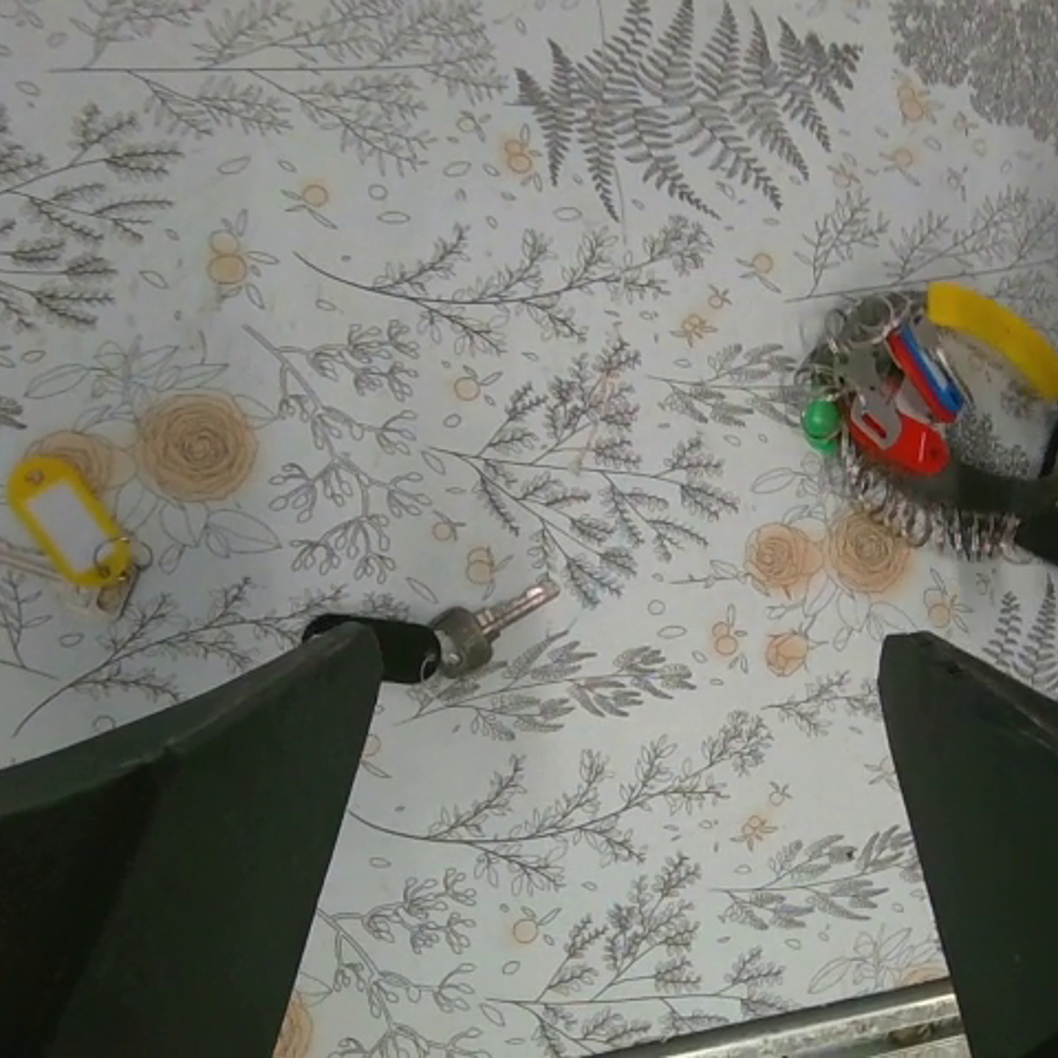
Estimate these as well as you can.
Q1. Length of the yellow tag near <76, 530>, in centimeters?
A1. 5.0 centimeters

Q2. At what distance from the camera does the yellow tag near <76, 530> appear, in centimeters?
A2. 28.4 centimeters

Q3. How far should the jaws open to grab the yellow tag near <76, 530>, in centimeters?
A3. 2.2 centimeters

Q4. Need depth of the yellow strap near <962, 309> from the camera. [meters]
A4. 0.359 meters

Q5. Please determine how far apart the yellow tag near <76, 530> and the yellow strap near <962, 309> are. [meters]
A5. 0.345 meters

